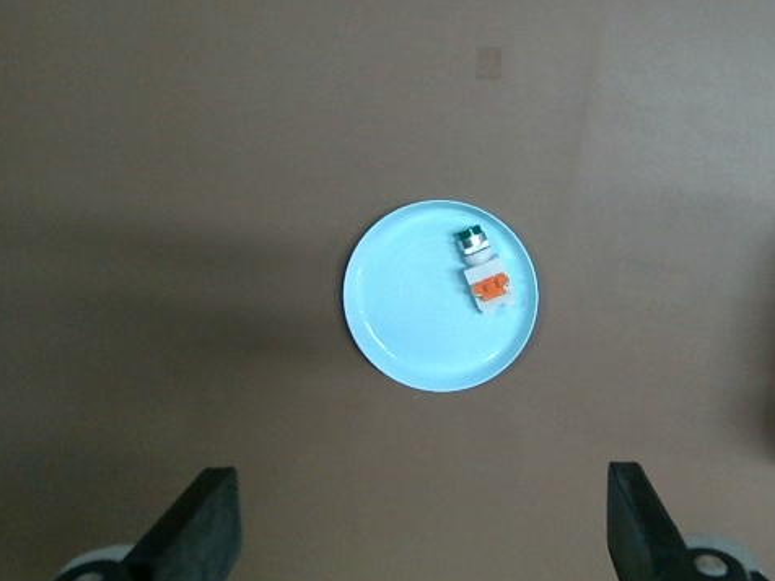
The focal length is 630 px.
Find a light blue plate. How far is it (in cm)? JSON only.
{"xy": [417, 323], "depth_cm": 61.2}
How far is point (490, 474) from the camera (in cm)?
63.1
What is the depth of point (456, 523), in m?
0.64
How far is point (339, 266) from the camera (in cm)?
61.0
